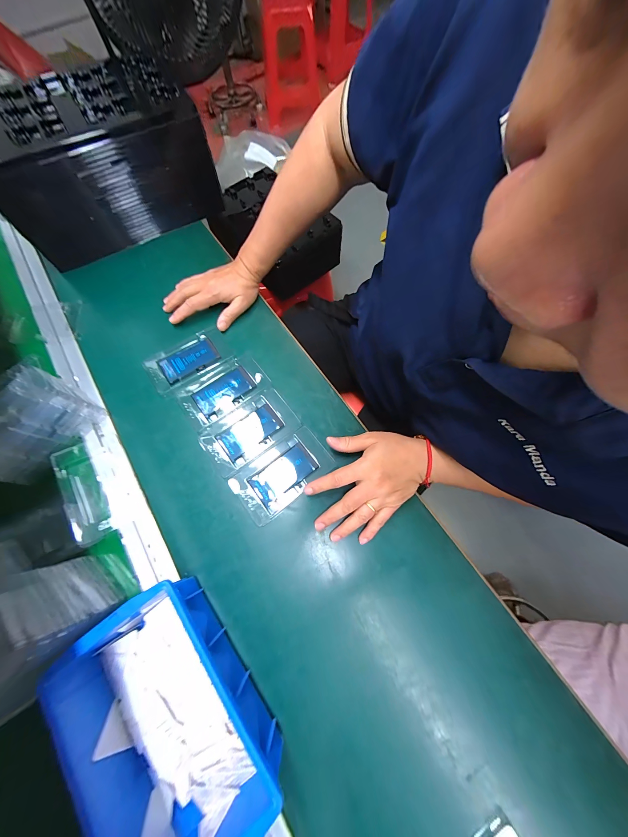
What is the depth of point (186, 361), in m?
0.415
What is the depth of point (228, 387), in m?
0.397
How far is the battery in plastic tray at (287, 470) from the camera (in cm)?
35.6
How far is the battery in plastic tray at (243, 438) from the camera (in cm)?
37.7
